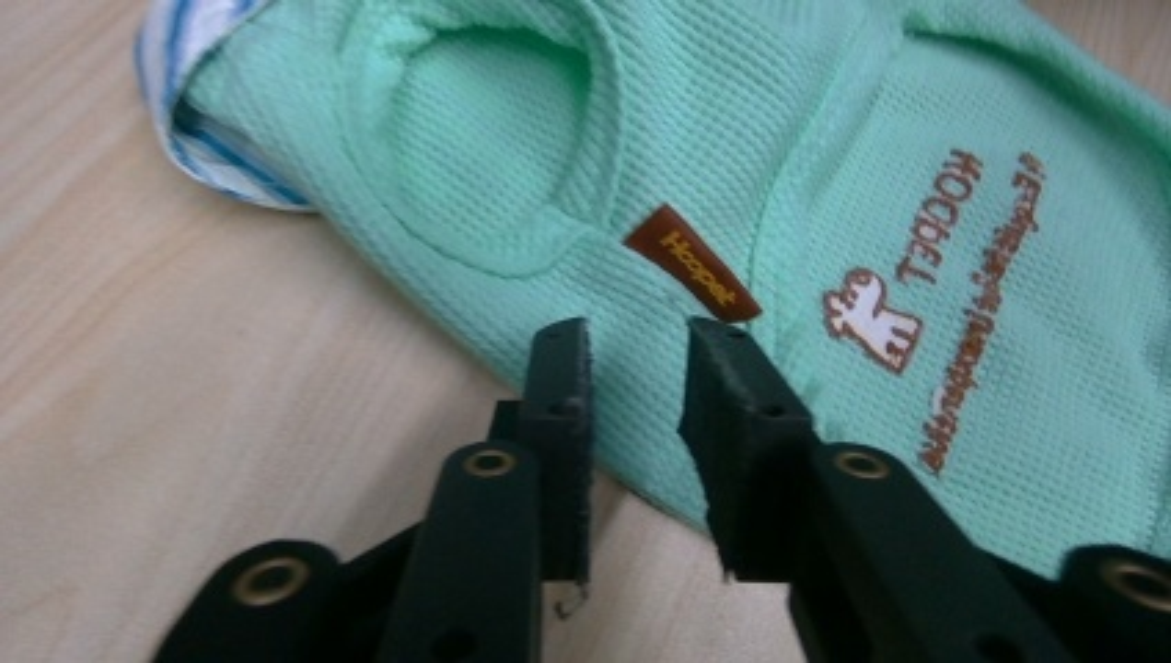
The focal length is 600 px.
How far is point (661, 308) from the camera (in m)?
0.11
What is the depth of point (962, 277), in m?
0.15
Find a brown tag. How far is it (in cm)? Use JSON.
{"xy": [664, 238], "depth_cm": 10.8}
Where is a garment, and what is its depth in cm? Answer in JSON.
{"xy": [910, 161], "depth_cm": 15.5}
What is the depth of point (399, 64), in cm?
13.5
